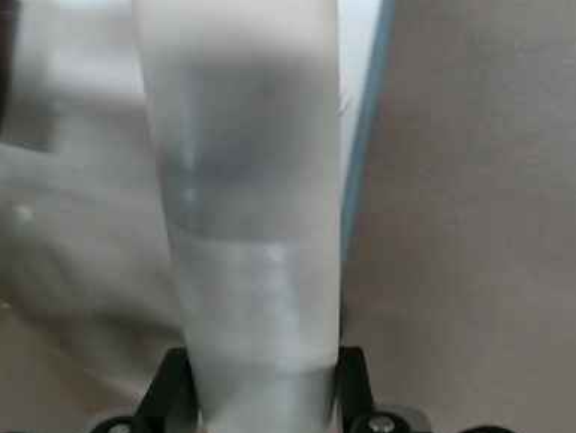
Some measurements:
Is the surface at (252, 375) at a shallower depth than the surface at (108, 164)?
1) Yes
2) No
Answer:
1) Yes
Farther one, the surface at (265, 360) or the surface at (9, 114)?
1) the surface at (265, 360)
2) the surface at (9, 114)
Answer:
2) the surface at (9, 114)
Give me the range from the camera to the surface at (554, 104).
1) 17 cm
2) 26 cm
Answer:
1) 17 cm
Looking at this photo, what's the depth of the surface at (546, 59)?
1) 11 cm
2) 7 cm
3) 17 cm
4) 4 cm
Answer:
3) 17 cm
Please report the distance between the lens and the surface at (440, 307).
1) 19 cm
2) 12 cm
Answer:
1) 19 cm
